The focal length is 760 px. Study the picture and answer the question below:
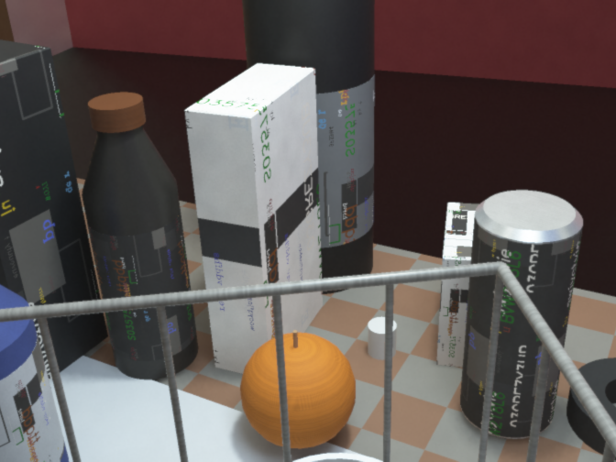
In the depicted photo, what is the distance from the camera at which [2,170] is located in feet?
1.369

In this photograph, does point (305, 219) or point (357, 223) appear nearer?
point (305, 219)

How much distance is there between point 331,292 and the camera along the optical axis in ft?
1.860

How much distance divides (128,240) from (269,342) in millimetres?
99

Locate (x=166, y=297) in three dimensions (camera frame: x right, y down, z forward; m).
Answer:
(-0.056, 0.026, 0.298)

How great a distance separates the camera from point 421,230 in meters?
2.429

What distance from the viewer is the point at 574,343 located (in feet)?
1.657

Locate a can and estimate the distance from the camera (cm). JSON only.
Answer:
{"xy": [547, 279], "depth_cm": 37.5}

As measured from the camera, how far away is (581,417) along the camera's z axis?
0.423 meters

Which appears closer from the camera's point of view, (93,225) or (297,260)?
(93,225)

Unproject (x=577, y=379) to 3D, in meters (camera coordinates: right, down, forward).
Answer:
(0.087, 0.048, 0.247)

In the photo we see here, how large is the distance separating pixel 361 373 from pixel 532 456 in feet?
0.648

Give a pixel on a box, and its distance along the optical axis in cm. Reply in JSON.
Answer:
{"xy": [1, 173], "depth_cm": 41.7}

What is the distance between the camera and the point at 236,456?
422 millimetres

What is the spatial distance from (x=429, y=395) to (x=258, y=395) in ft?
0.394

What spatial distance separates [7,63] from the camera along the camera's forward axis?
40.5cm

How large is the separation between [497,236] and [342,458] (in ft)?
0.442

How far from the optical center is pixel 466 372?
43.0cm
